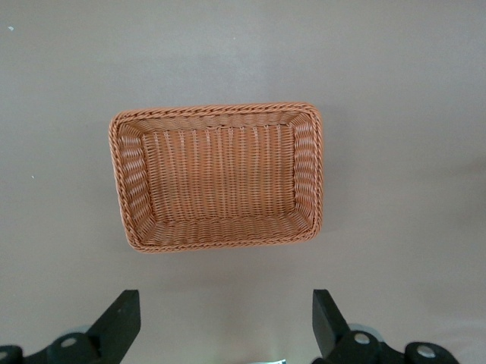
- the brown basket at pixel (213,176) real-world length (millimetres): 340
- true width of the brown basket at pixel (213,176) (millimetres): 241
